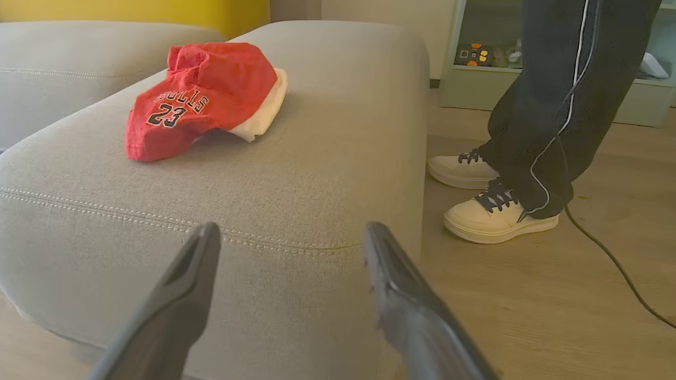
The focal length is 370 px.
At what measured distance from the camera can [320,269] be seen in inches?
13.48

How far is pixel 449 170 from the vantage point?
3.618 feet

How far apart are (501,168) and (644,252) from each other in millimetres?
374

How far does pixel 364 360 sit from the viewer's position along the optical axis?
0.388m

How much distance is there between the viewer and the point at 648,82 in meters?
1.465

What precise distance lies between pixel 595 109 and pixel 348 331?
0.607 m

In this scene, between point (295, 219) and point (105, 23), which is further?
point (105, 23)

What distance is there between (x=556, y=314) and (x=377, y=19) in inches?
51.77

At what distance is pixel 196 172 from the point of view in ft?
1.280

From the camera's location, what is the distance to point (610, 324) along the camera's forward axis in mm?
724

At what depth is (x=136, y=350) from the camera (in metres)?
0.063

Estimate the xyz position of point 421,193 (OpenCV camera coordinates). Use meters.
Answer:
(0.114, 0.005, 0.530)

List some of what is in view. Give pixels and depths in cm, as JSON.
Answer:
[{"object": "red jersey", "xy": [198, 98], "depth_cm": 40.2}, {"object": "seat", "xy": [273, 178], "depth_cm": 38.7}, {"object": "grey sofa", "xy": [10, 72], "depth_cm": 79.8}]

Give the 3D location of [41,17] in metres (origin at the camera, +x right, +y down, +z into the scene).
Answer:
(-1.116, -0.654, 1.269)

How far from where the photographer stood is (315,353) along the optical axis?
0.370m

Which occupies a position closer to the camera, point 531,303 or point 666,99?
point 531,303

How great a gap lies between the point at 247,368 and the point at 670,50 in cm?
190.5

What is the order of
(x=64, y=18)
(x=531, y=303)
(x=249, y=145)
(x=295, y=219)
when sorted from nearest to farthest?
(x=295, y=219) < (x=249, y=145) < (x=531, y=303) < (x=64, y=18)
